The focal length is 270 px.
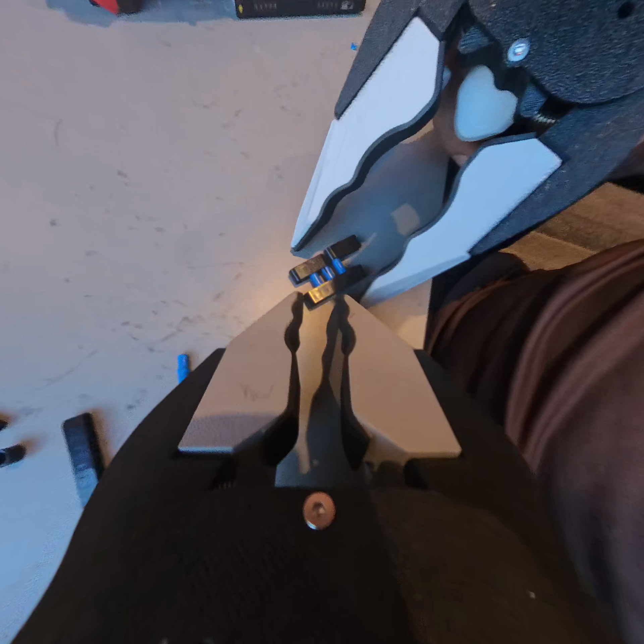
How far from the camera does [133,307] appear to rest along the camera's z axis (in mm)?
139

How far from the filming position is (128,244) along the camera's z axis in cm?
14.5

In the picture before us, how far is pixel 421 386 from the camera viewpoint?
3.15 inches

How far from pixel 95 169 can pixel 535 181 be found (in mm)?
212

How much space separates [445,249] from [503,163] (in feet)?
0.116

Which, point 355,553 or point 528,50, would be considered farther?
point 528,50

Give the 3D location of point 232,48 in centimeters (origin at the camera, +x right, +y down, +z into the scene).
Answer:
(-6.0, -18.3, 18.0)

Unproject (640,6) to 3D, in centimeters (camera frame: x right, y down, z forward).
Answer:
(8.9, -8.8, 7.5)

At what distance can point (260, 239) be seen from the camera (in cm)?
15.8

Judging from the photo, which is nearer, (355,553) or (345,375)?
(355,553)

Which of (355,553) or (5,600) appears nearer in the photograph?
(355,553)

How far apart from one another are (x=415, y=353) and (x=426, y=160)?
0.537 feet

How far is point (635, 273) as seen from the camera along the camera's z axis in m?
0.166

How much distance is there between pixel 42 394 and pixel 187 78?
0.197 metres

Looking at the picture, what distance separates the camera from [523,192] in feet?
0.333

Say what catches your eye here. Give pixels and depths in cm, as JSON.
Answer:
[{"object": "pinned assembly", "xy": [325, 273], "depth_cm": 15.7}, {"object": "desk", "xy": [139, 174], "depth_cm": 15.3}]

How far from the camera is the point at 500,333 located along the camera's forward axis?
0.651ft

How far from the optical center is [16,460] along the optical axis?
115mm
